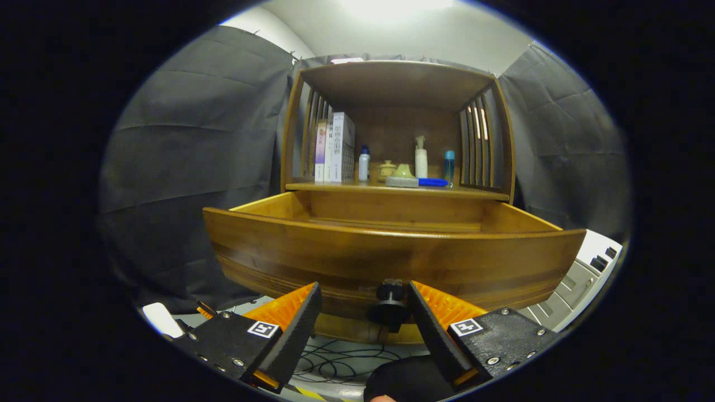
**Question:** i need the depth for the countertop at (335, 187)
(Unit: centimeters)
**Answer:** I'd say 38.3 centimeters.

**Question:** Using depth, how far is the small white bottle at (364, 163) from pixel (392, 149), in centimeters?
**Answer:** Straight line: 18.0 centimeters.

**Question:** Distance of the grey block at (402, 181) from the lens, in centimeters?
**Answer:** The camera is 37.9 centimeters from the grey block at (402, 181).

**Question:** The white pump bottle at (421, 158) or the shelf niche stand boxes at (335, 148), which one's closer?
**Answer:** The shelf niche stand boxes is closer.

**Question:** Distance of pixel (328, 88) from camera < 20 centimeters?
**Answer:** no

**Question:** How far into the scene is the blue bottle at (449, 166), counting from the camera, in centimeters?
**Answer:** I'd estimate 57.0 centimeters.

